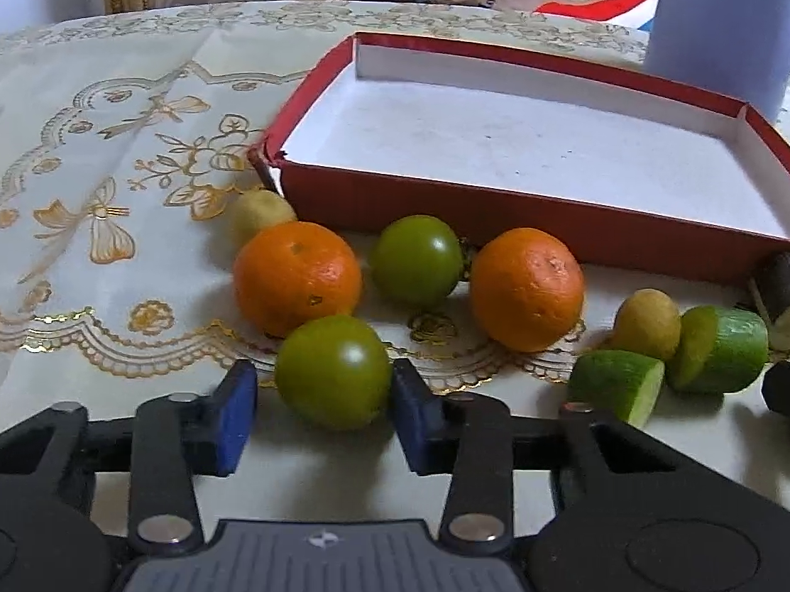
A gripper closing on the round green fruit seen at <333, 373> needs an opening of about 32 millimetres.
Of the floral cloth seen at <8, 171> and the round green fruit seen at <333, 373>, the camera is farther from the floral cloth.
